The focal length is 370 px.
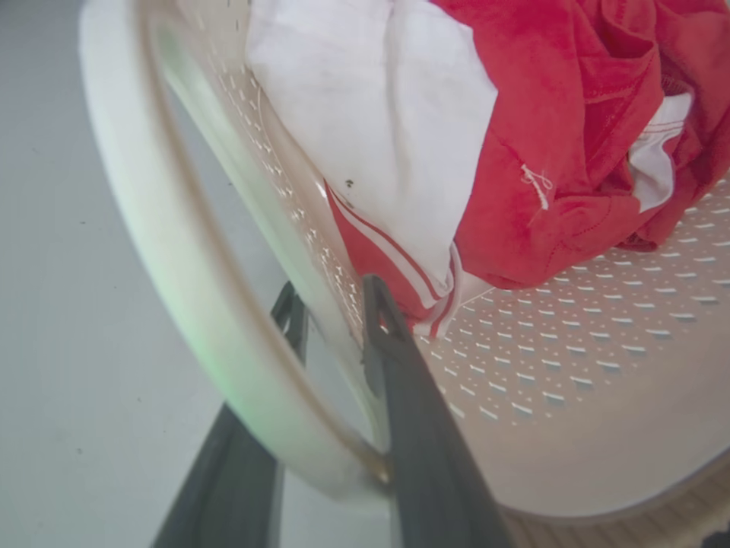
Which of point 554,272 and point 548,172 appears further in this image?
point 554,272

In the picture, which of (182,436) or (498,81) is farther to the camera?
(182,436)

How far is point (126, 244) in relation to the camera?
21.7 centimetres

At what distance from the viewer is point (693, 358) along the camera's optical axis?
5.57 inches

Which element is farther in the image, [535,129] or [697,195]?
[697,195]

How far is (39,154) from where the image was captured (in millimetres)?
203

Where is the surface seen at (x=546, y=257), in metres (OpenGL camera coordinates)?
(0.095, 0.009, -0.200)

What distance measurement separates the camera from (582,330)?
179mm

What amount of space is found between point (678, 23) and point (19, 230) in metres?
0.386

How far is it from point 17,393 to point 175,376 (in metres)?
0.102

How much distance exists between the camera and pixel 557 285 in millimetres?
211

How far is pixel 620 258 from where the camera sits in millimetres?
208

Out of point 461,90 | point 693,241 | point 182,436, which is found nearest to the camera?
point 461,90

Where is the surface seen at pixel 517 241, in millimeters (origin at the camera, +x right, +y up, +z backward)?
(74, 16, -185)

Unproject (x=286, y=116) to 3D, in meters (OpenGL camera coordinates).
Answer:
(-0.041, 0.082, -0.188)

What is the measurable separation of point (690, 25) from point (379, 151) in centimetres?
17.8

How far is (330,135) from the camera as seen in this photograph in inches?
7.35

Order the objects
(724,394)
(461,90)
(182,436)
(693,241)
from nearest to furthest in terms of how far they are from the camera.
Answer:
(724,394), (461,90), (693,241), (182,436)

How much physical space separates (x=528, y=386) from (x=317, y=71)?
172mm

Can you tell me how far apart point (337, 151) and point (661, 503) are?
0.178 m

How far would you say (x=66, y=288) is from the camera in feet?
0.709

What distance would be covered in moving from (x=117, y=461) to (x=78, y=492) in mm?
36

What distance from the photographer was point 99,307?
0.221 meters
